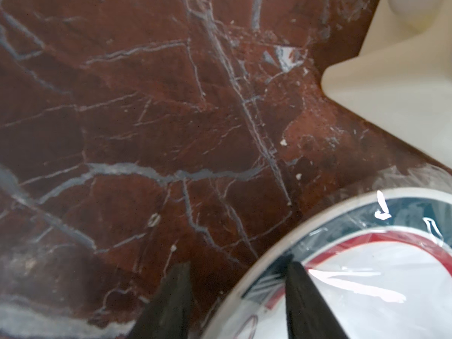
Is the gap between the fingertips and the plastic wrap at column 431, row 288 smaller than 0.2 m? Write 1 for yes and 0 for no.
1

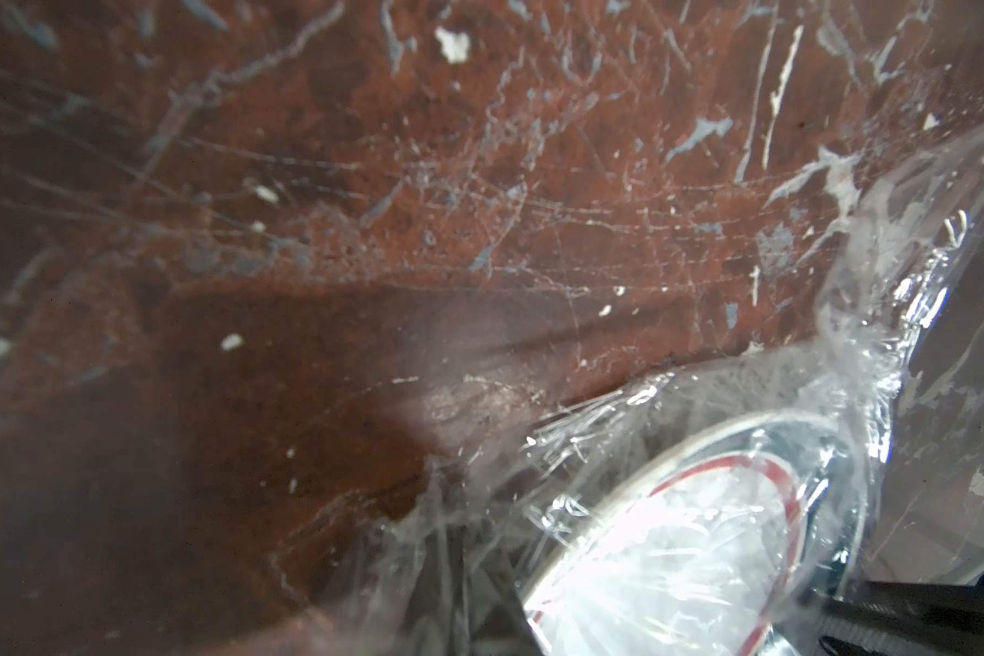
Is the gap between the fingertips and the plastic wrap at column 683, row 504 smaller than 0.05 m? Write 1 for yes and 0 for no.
0

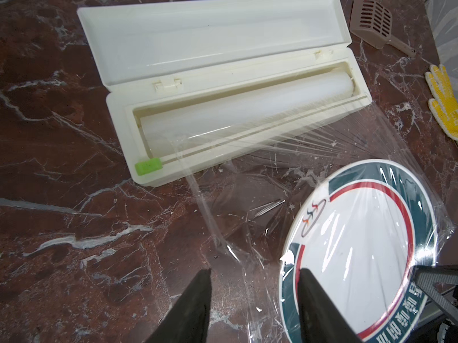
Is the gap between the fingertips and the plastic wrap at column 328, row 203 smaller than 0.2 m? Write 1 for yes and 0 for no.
1

